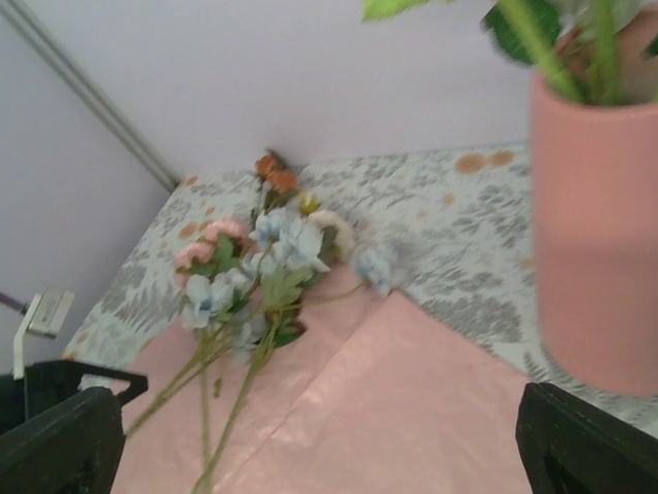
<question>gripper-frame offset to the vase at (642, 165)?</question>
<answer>14.3 centimeters right; 2.2 centimeters up; 12.8 centimeters forward.</answer>
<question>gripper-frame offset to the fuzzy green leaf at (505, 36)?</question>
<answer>8.1 centimeters right; 7.4 centimeters up; 15.5 centimeters forward.</answer>
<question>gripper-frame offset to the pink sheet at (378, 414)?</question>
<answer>5.4 centimeters right; 26.2 centimeters down; 25.5 centimeters forward.</answer>
